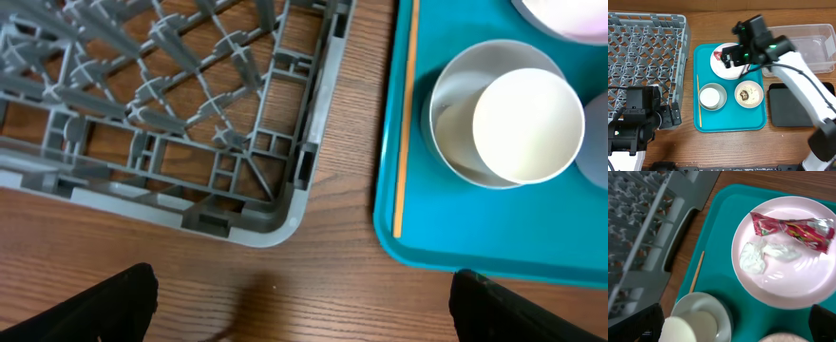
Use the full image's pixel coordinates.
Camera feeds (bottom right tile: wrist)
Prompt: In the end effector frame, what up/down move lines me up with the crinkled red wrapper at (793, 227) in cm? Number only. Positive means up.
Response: 1.2

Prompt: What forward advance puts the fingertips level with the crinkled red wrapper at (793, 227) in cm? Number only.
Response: 16.3

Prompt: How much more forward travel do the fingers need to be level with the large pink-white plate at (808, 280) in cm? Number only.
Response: 13.9

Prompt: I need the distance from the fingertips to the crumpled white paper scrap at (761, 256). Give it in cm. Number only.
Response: 18.6

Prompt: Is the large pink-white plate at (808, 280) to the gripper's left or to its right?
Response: right

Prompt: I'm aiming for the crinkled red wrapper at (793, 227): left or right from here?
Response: right

